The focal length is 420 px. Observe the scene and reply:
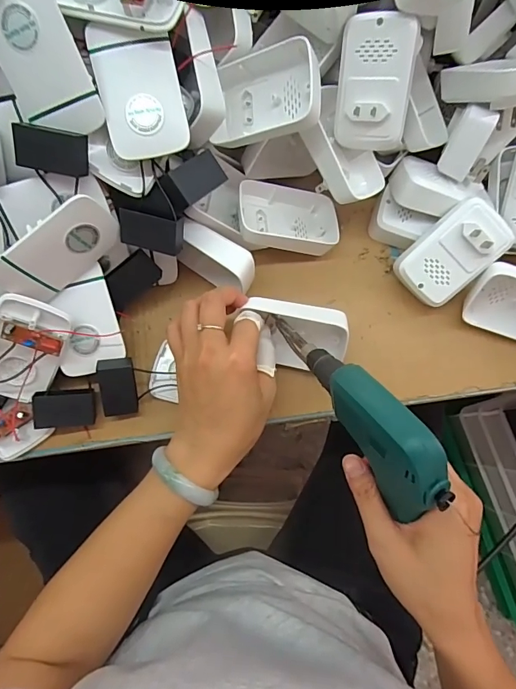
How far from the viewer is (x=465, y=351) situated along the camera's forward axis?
0.39 m

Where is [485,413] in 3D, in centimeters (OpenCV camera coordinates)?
(48.9, 14.7, 90.5)

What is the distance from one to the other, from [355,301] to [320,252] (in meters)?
0.06

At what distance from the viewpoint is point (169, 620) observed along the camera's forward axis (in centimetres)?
36.6

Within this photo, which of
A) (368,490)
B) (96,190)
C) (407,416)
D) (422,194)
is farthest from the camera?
(422,194)

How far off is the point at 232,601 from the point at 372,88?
446 mm

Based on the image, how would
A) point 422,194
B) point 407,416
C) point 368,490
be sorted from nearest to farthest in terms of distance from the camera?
point 407,416 → point 368,490 → point 422,194

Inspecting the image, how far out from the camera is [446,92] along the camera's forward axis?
1.262ft

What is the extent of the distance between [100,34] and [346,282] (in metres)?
0.28

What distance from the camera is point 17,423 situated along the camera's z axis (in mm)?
365

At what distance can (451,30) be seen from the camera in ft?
1.17

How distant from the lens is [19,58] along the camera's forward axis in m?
0.29

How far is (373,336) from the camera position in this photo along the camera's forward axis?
0.40 metres

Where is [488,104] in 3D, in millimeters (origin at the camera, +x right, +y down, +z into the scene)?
(191, -199, 348)

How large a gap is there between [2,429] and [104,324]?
128 mm

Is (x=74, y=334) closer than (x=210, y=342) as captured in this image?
No

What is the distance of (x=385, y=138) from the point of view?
1.148 feet

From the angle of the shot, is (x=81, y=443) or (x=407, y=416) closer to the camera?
(x=407, y=416)

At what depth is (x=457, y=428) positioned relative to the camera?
103.1 centimetres

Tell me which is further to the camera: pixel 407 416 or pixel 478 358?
pixel 478 358

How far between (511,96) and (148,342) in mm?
372

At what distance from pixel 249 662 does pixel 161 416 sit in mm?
194

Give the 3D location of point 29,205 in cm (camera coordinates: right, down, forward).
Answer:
(-17.8, -10.8, 32.6)
